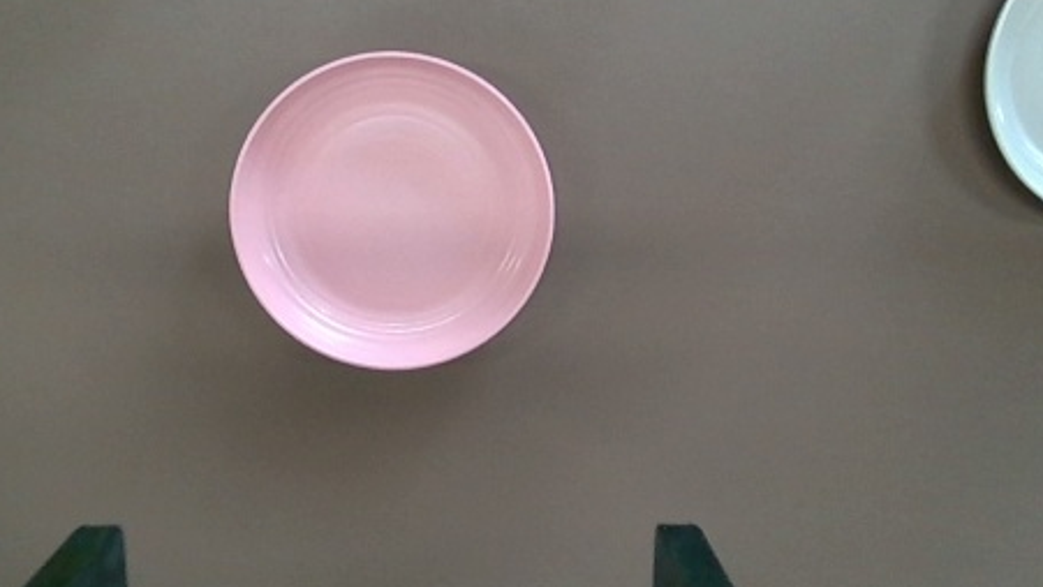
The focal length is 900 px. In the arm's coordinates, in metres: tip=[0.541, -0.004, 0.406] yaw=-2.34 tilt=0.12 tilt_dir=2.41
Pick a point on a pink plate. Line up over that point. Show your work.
Pink plate: pixel (394, 209)
Where the gripper would land: (429, 173)
Offset right in the image ≈ -0.023 m
Offset up in the image ≈ -0.022 m
Image right, in the arm's axes = (cos(yaw), sin(yaw)) = (cos(-2.34), sin(-2.34)) = (-0.696, -0.718)
Image up, in the arm's axes = (-sin(yaw), cos(yaw)) = (0.718, -0.696)
Move = offset right · image right + offset up · image up = -0.023 · (-0.696, -0.718) + (-0.022) · (0.718, -0.696) = (0.000, 0.032) m
Goal = tip + move = (0.541, -0.004) + (0.000, 0.032) = (0.541, 0.028) m
Distance to move = √(0.000² + 0.032²) = 0.032 m
Lined up to begin with (within 0.02 m)? 0.032 ≥ 0.02, so no
